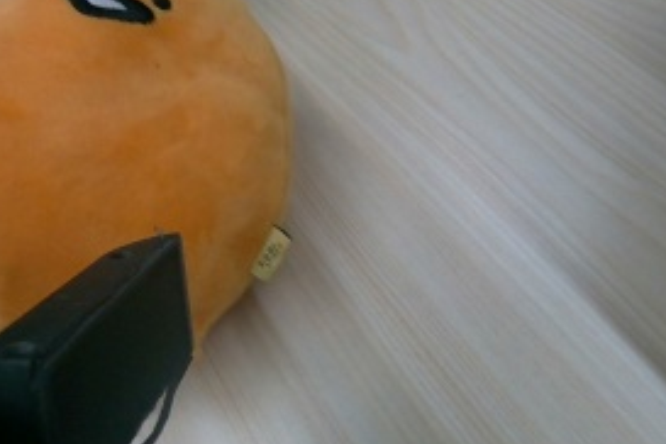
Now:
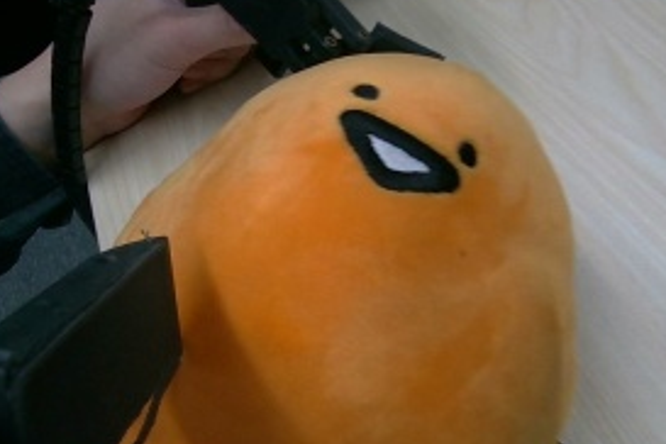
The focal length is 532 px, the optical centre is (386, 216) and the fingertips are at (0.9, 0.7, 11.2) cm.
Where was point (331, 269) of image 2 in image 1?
[41, 62]
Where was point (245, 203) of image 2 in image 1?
out of view
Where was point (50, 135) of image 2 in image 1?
out of view
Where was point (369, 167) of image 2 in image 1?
[73, 1]
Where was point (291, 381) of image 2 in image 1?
[14, 136]
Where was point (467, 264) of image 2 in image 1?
[161, 73]
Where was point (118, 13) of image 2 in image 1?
out of view
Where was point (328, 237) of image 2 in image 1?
[37, 42]
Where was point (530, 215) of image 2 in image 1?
[225, 52]
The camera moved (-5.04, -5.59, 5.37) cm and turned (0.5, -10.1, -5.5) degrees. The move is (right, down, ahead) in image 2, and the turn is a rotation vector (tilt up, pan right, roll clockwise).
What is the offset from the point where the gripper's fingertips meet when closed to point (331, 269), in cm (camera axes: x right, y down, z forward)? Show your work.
Same point in image 1: (41, 62)
Lens distortion: small
Without the rotation = (41, 62) rotated by (-0.5, 10.1, 5.5) degrees = (176, 55)
Disparity in y = 55 - 269 = -214 px
Pixels from centre = 55 - 216 = -161 px
Depth = (focal length × move down - pixels from centre × move ahead) / disparity = (532 × (-5.59) - (-161) × 5.37) / (-214) = (-2973.88 - (-864.57)) / (-214) = -2109.31 / (-214) = 9.9 cm
Right of the camera = (x - centre x) × depth / focal length = (331 - 386) × 9.9 / 532 = -1.0 cm
Down from the camera = (y - centre y) × depth / focal length = (269 - 216) × 9.9 / 532 = 1.0 cm
Offset = (right, down, depth) - fingertips = (-1.0, 1.0, 9.9) - (0.9, 0.7, 11.2) = (-1.9, 0.3, -1.3) cm
Is that point where the fingertips would close? yes
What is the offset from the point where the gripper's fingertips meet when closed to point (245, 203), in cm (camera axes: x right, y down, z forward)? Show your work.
Same point in image 1: out of view, so can't triangulate
Depth by eye ≈ 10.2 cm
Right of the camera = (x - centre x) × depth / focal length = (245 - 386) × 10.2 / 532 = -2.7 cm
Down from the camera = (y - centre y) × depth / focal length = (203 - 216) × 10.2 / 532 = -0.2 cm
Offset = (right, down, depth) - fingertips = (-2.7, -0.2, 10.2) - (0.9, 0.7, 11.2) = (-3.6, -0.9, -1.0) cm
Is that point where the fingertips would close? maybe
